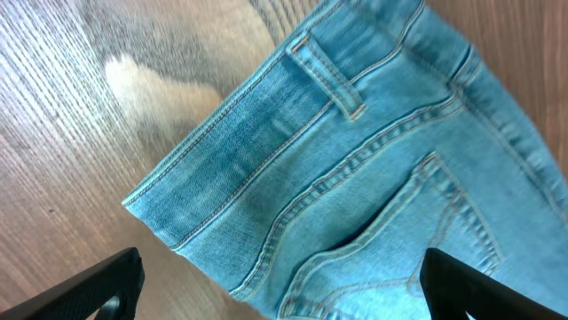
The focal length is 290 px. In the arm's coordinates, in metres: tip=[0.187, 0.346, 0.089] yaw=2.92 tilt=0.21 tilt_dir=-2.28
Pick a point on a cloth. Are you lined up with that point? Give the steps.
Cloth: pixel (367, 158)
Where the gripper would land: (268, 169)
Error right in the picture ≈ 0.064 m
Error up in the picture ≈ 0.010 m
Picture right, in the arm's axes = (cos(yaw), sin(yaw)) = (cos(2.92), sin(2.92)) = (-0.976, 0.220)
Picture up, in the arm's axes = (-sin(yaw), cos(yaw)) = (-0.220, -0.976)
Move = error right × picture right + error up × picture up = 0.064 × (-0.976, 0.220) + 0.010 × (-0.220, -0.976) = (-0.065, 0.004) m
Goal = tip + move = (0.187, 0.346) + (-0.065, 0.004) = (0.122, 0.350) m
Length of the move = √((-0.065)² + 0.004²) = 0.065 m
Lined up (within 0.02 m)? 0.065 ≥ 0.02, so no
